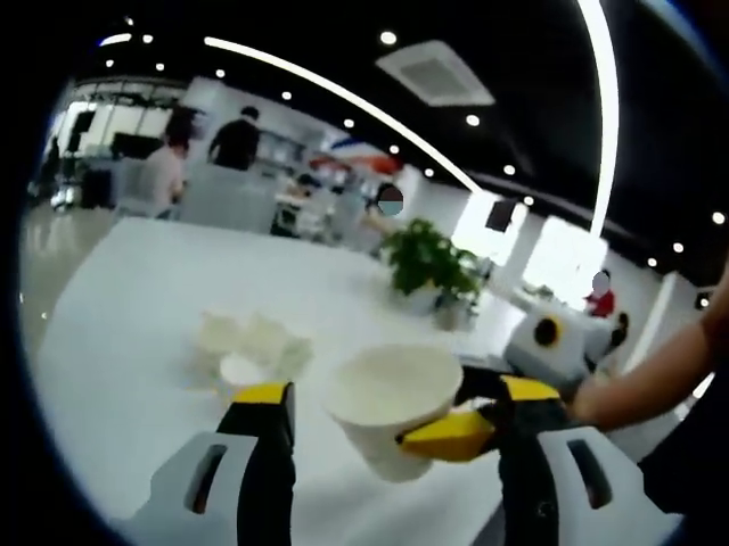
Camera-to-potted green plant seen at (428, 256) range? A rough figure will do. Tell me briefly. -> Depth: 73 centimeters.
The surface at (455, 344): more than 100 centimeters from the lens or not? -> No
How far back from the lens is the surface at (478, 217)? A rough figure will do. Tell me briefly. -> Roughly 597 centimeters from the viewpoint.
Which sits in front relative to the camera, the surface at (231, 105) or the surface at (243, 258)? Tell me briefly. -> The surface at (243, 258).
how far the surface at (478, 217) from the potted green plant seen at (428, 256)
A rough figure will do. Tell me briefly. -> It's about 592 centimeters.
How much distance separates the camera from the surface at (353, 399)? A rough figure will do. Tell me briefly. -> Roughly 11 centimeters from the viewpoint.
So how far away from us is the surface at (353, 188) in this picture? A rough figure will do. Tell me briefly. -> 400 centimeters.
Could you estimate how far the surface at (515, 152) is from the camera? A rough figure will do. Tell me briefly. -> It's about 332 centimeters away.
